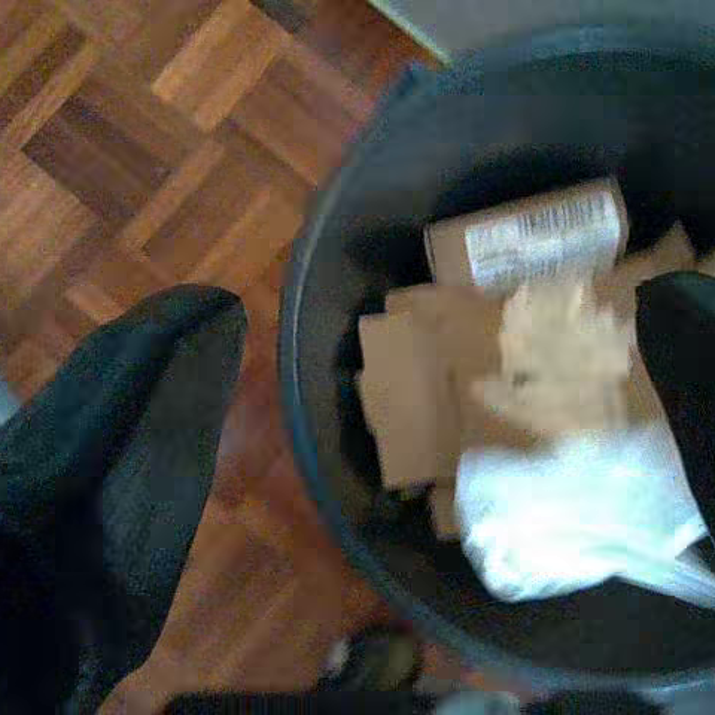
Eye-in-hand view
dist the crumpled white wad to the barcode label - 6.2 inches.
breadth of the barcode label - 1.6 inches.
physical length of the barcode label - 3.5 inches.
